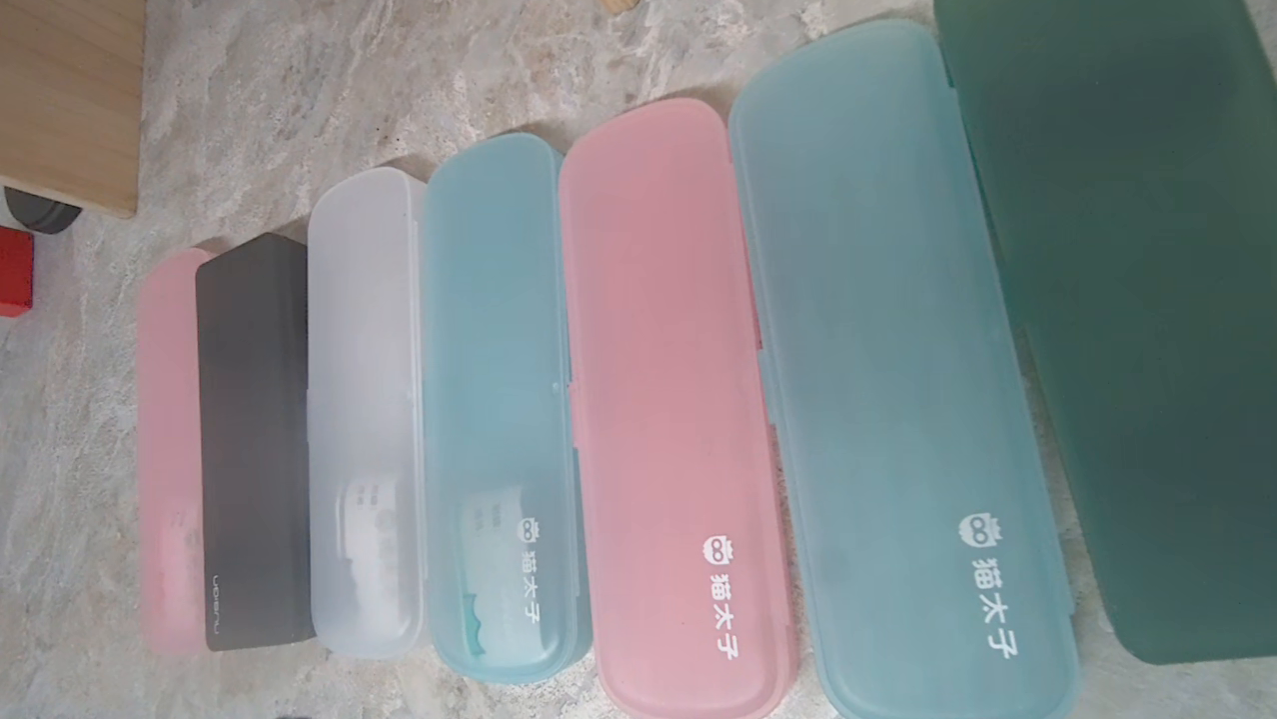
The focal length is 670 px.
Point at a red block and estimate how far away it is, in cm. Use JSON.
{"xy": [0, 247], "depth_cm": 51.1}
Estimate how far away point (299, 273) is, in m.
0.366
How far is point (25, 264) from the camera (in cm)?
52.2
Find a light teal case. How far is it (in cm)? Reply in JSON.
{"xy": [939, 605], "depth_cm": 20.3}
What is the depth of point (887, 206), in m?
0.222
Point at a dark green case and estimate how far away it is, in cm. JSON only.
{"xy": [1266, 526], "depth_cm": 16.9}
